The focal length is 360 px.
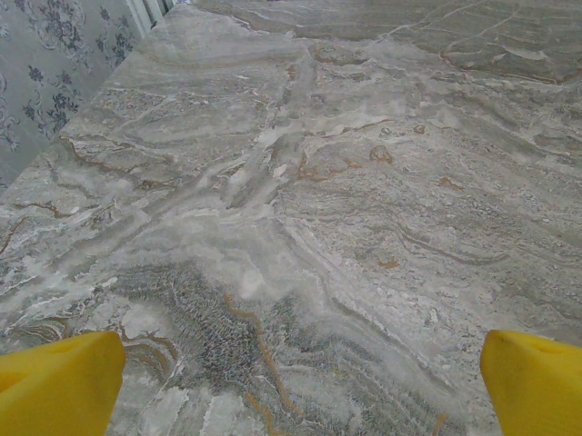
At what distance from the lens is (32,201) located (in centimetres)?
22.1

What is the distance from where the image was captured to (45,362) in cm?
7.3

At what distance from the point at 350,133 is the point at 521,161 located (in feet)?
0.326

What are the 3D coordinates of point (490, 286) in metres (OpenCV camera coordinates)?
(0.086, 0.030, 0.157)

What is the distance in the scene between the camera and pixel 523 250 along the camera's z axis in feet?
0.545

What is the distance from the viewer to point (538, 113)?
22.3cm

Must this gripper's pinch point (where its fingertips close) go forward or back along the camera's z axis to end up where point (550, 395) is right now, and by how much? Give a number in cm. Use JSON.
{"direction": "back", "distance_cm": 2.4}

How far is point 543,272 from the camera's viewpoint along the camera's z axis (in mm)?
158

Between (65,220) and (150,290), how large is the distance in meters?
0.081

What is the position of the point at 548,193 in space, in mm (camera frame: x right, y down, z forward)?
(132, -13, 184)

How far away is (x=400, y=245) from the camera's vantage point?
17.4 centimetres

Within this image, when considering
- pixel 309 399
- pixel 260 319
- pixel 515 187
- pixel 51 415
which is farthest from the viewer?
pixel 515 187

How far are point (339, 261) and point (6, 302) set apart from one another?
0.168 meters

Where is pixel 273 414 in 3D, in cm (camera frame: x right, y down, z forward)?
(-0.8, 7.5, 13.5)

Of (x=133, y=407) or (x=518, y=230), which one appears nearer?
(x=133, y=407)

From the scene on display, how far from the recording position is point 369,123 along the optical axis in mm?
232

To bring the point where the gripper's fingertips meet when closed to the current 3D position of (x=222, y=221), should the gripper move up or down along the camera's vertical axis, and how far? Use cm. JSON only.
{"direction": "up", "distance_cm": 3.4}

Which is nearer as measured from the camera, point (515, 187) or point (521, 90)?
point (515, 187)

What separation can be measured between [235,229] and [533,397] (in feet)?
0.479

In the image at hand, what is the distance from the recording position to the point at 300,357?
0.147 meters

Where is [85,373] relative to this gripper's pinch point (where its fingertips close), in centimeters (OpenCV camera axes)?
(-4.9, 0.0, -1.4)

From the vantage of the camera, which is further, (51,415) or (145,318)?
(145,318)

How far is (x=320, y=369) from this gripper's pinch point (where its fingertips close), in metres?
0.057

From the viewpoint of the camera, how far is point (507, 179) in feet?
0.633

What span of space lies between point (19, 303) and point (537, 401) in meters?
0.215

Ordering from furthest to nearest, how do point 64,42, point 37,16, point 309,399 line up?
point 64,42, point 37,16, point 309,399

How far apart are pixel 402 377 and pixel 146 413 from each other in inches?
3.99
